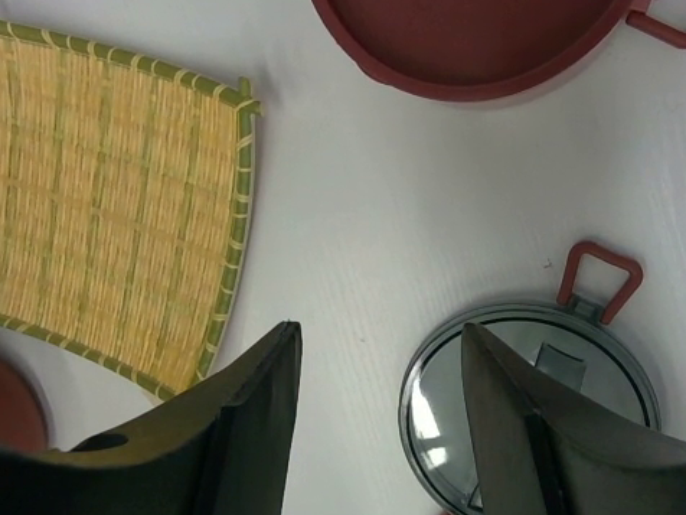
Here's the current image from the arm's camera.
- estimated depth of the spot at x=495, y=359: 0.11 m
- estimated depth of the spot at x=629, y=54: 0.26 m
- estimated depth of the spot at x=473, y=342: 0.13 m
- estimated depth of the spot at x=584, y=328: 0.28 m
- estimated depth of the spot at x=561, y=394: 0.09 m
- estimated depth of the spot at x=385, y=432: 0.35 m
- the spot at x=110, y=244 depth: 0.39 m
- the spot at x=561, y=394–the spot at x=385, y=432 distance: 0.27 m
